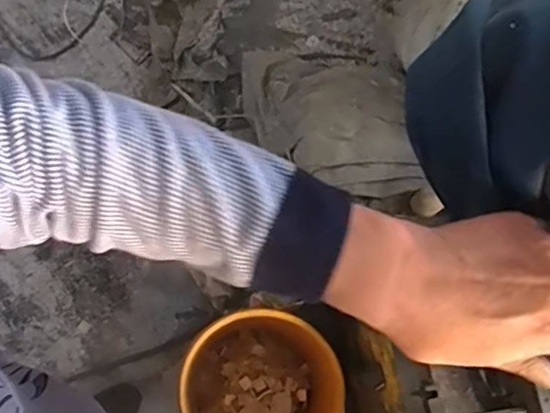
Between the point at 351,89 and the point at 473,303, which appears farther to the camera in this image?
the point at 351,89

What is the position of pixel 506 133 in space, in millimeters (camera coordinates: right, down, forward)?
(137, -42, 374)

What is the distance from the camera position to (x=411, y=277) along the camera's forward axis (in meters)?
0.325

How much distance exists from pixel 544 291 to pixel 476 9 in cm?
19.5

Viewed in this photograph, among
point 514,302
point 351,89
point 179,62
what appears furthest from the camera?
point 179,62

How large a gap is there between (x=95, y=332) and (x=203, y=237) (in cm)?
111.7

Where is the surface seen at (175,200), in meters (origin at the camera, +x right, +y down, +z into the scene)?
(-0.055, -0.003, 0.321)

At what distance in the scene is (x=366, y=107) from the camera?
4.193ft

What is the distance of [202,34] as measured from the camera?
1495 millimetres

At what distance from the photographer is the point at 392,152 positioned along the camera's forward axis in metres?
1.233

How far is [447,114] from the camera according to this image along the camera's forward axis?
391 millimetres

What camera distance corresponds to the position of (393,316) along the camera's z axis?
12.94 inches

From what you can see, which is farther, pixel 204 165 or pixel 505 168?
pixel 505 168

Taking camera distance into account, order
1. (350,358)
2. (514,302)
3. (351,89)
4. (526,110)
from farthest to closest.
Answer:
(351,89), (350,358), (526,110), (514,302)

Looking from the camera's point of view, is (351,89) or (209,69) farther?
(209,69)

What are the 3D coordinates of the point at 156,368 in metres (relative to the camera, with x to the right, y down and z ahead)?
(-0.277, 0.376, 1.332)

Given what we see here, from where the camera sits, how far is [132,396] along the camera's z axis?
1274 mm

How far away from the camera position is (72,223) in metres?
0.333

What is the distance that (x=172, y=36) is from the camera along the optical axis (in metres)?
1.479

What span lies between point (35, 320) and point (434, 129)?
117.9 cm

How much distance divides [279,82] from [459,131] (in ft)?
3.345

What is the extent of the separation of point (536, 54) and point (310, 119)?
0.958 m
